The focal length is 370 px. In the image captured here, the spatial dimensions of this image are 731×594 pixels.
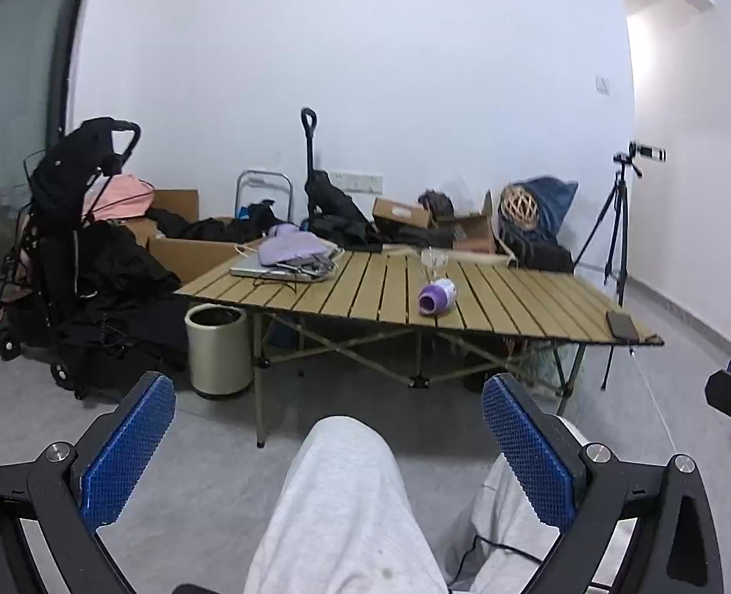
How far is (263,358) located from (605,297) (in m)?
0.99

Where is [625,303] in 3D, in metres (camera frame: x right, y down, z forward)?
(1.905, 0.086, 2.164)

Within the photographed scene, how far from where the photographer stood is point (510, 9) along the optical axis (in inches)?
51.26

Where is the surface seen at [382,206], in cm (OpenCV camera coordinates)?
(6.7, -33.8, 133.5)

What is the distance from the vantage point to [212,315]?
1.17 m

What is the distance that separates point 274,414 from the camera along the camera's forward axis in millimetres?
1113

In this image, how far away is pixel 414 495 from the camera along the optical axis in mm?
850

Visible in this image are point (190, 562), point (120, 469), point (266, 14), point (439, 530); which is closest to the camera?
point (120, 469)

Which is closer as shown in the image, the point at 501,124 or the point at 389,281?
the point at 389,281

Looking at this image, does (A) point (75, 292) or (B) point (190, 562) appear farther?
(A) point (75, 292)

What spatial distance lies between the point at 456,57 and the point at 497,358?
4.636 ft

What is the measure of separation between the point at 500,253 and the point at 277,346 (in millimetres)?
940

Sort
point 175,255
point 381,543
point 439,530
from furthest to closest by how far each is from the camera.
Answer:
point 175,255 → point 439,530 → point 381,543

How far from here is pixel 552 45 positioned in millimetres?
1343

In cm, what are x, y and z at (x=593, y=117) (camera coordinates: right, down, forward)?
(120.2, -87.5, 143.2)

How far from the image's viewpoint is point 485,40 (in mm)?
1376

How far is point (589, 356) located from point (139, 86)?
2.84m

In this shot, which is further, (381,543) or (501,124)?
(501,124)

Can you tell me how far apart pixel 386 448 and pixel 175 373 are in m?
1.12

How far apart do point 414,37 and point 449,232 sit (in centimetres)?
101.7

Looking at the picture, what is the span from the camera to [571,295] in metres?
0.94

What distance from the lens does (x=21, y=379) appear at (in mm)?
931

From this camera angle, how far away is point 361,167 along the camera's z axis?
163.2 centimetres
